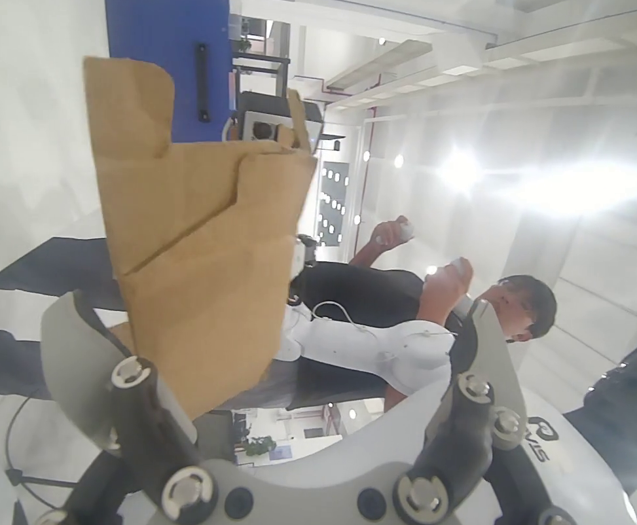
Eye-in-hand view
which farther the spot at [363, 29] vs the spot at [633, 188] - the spot at [363, 29]
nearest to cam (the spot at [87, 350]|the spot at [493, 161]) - the spot at [87, 350]
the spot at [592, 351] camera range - 3.89 metres
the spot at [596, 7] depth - 3.75 metres
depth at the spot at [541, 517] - 0.06 metres
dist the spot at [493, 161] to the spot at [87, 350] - 6.18 metres
